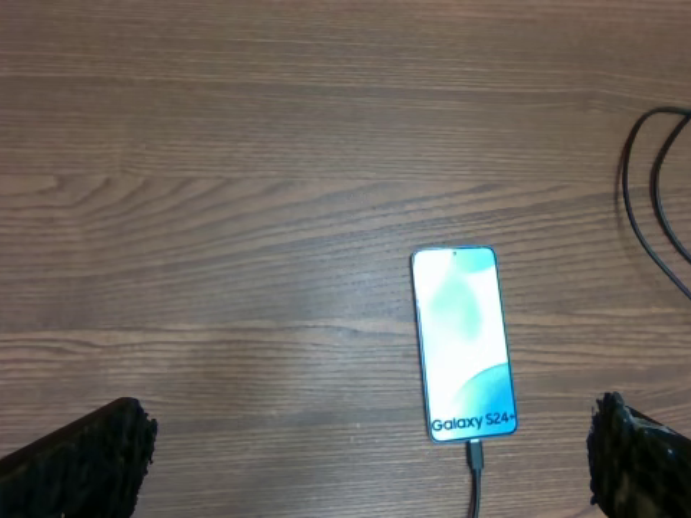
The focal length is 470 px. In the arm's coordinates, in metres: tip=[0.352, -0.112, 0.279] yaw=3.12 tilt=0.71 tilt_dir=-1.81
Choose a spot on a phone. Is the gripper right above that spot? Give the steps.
Phone: at (470, 400)
Spot straight below the gripper: (308, 383)
Offset right in the picture ~ 0.130 m
Offset up in the picture ~ -0.012 m
Picture right, in the arm's axes = (cos(yaw), sin(yaw)) = (cos(3.12), sin(3.12)) = (-1.000, 0.022)
Picture up, in the arm's axes = (-sin(yaw), cos(yaw)) = (-0.022, -1.000)
Move = offset right * picture right + offset up * picture up = 0.130 * (-1.000, 0.022) + (-0.012) * (-0.022, -1.000) = (-0.130, 0.015) m
Goal = tip + move = (0.352, -0.112) + (-0.130, 0.015) = (0.222, -0.097) m
Length of the move = sqrt((-0.130)**2 + 0.015**2) = 0.131 m
Lined up (within 0.02 m)? 0.131 >= 0.02, so no
